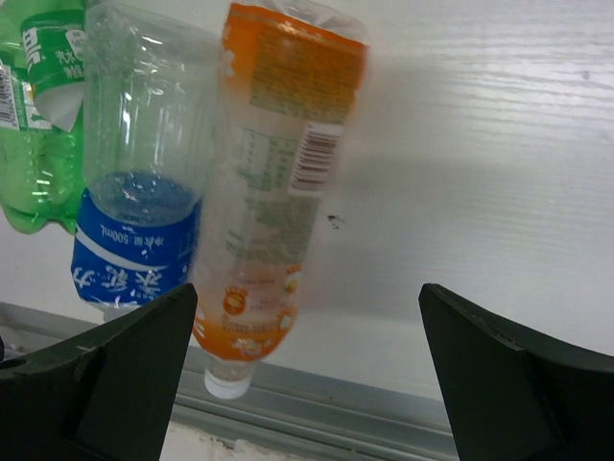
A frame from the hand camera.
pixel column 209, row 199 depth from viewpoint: 17.8 cm
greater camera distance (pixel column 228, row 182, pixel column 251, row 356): Pixel column 251, row 356
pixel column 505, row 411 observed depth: 8.5 cm
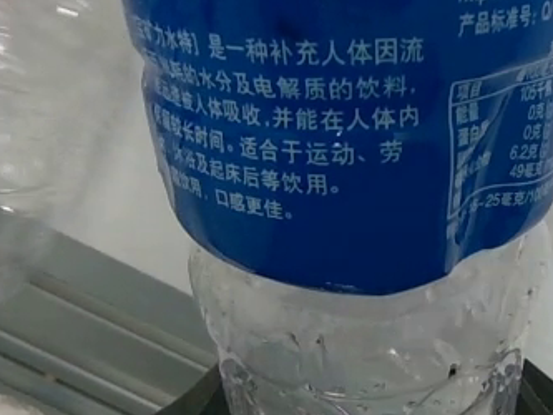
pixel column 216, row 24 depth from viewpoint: 7.8 cm
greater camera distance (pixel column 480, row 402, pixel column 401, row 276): Pixel column 480, row 402
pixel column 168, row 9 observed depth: 8.1 cm
